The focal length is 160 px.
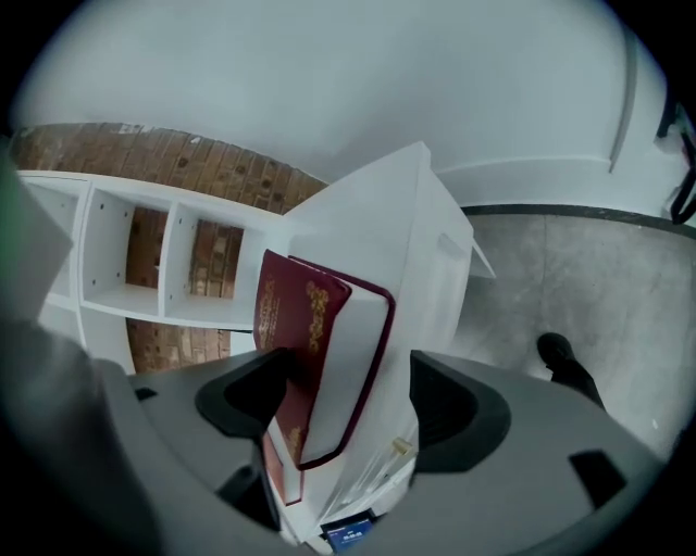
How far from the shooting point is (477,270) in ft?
1.684

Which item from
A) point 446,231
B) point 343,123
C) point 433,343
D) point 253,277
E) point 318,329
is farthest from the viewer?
point 253,277

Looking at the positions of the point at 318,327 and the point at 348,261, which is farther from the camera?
the point at 348,261

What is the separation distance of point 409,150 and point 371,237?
7.5cm

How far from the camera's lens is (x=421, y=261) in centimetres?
11.0

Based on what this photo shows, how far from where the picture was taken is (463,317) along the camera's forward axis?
25.77 inches

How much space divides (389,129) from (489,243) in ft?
2.018

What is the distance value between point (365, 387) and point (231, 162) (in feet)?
2.691

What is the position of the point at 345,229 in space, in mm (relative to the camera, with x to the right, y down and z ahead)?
(0, -43, 152)

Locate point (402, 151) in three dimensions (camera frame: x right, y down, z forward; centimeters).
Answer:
(4.5, -9.7, 10.8)

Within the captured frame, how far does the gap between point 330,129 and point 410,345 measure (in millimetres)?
602

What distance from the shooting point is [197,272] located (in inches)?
20.14

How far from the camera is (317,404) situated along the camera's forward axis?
74mm

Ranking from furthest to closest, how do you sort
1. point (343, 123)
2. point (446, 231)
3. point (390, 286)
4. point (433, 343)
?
1. point (343, 123)
2. point (433, 343)
3. point (446, 231)
4. point (390, 286)

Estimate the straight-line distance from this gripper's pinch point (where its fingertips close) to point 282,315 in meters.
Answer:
0.046

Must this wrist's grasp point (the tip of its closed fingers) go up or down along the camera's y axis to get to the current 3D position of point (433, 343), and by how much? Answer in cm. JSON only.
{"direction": "down", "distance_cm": 2.1}

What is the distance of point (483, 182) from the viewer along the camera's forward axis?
47.0 centimetres

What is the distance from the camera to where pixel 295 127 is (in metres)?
0.416

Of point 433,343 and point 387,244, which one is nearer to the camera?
point 387,244

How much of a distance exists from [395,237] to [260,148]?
74.6 centimetres

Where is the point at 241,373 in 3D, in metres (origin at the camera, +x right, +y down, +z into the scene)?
(-0.039, 0.037, 0.050)

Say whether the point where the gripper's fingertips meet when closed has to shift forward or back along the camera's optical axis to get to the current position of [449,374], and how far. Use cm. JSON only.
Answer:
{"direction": "back", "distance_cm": 5.3}

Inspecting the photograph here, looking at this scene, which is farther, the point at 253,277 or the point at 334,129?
the point at 253,277

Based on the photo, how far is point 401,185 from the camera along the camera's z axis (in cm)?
10.7

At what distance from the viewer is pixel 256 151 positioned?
1.794 feet

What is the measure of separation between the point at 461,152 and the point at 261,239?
72.0 centimetres

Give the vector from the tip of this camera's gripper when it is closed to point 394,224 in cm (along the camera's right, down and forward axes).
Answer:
(4.0, -8.8, 0.2)
